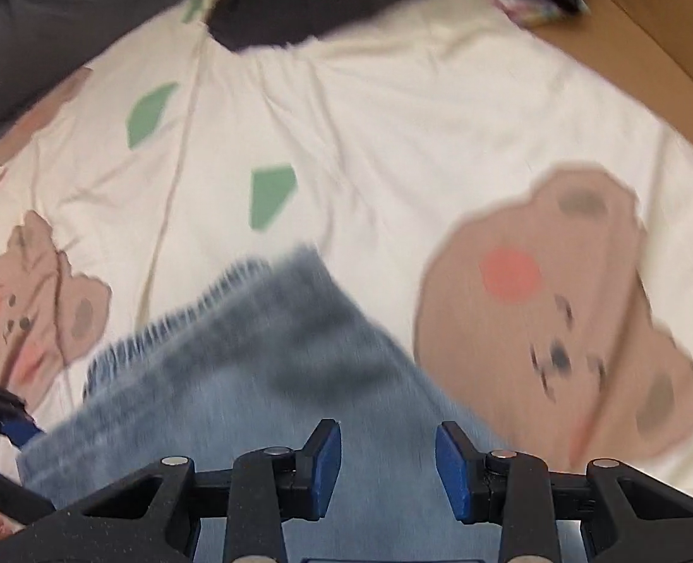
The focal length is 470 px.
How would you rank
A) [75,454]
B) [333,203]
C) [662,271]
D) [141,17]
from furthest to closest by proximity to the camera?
[141,17]
[333,203]
[662,271]
[75,454]

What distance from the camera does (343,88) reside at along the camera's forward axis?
384 millimetres

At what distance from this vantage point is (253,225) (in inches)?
13.56

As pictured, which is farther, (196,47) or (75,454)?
(196,47)

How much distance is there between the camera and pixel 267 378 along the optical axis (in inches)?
8.65

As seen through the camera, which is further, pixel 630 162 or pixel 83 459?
pixel 630 162

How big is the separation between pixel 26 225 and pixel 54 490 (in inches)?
13.67

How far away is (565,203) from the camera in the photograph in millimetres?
296

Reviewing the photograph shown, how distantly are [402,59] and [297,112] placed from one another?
0.344 feet

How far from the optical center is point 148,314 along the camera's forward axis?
333 mm

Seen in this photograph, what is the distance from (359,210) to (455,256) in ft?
0.249

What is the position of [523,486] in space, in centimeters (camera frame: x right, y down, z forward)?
(3.1, 3.7, 7.5)

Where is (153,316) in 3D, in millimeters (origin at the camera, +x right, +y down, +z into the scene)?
(-143, 24, 331)

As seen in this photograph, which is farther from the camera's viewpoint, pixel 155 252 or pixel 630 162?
pixel 155 252

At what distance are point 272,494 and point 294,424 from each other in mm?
146

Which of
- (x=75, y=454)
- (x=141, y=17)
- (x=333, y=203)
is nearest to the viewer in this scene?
(x=75, y=454)

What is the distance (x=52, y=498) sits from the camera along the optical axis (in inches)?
7.35

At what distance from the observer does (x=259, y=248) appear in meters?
0.335

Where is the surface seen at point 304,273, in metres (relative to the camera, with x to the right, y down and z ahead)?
(-0.020, -0.004, 0.221)

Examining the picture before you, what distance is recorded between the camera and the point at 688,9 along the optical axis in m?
0.311

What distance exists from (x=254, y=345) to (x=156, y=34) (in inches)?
20.03

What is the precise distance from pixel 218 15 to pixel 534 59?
35.0 cm

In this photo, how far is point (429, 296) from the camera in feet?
0.951
